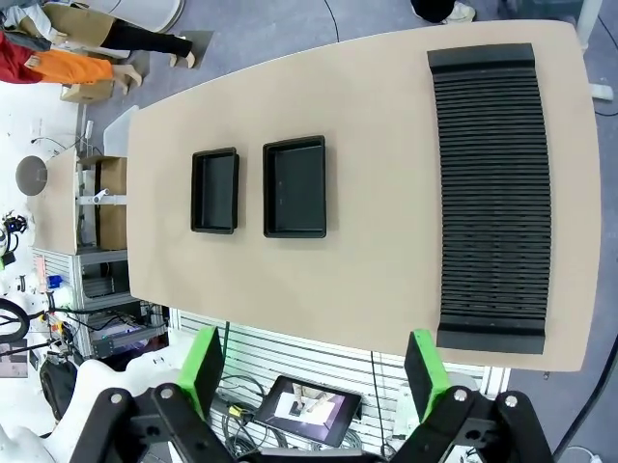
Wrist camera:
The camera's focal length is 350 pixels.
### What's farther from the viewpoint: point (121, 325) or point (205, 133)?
point (121, 325)

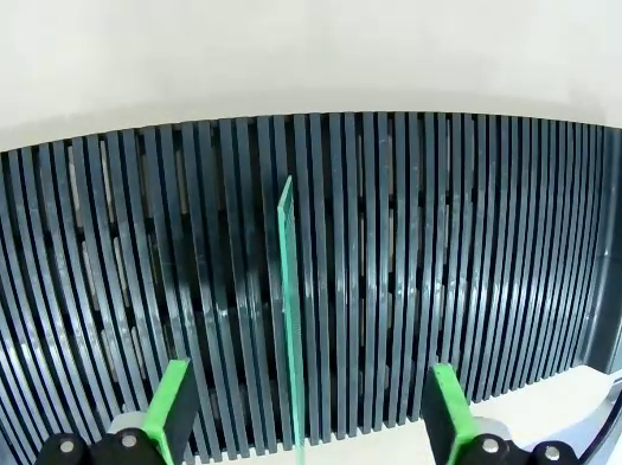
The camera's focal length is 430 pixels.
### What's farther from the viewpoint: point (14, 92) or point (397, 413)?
point (397, 413)

